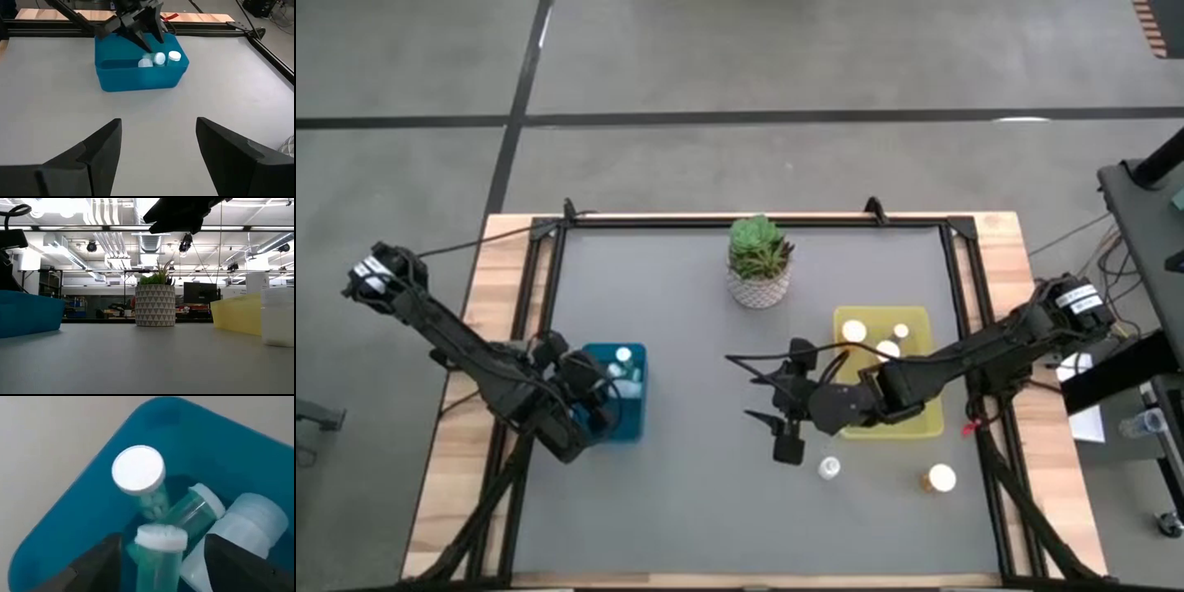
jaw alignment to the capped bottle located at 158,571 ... left 0.1 centimeters / down 2.5 centimeters
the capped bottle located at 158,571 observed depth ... 13.3 centimeters
